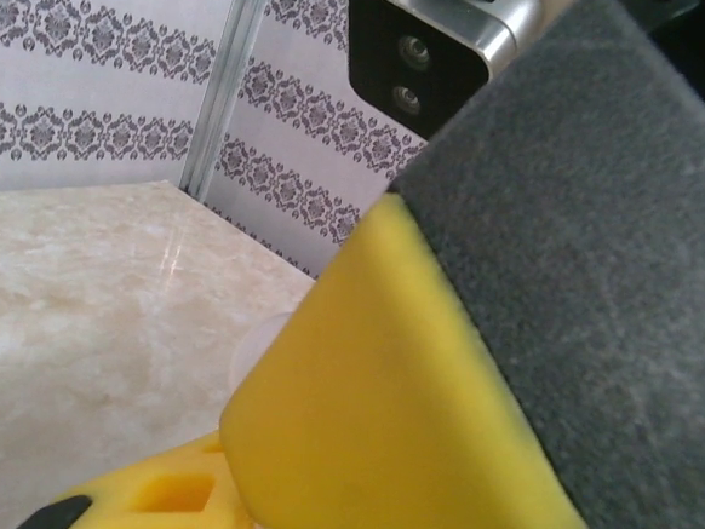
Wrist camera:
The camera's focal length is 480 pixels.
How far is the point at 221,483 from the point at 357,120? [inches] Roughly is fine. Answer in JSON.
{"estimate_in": 28}
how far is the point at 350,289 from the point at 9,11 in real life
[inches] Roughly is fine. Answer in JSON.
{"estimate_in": 25}
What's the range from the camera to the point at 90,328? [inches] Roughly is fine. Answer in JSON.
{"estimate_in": 17}
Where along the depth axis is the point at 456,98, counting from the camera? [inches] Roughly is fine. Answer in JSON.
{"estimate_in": 5}
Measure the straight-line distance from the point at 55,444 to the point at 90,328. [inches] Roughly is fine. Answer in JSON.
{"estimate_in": 5}
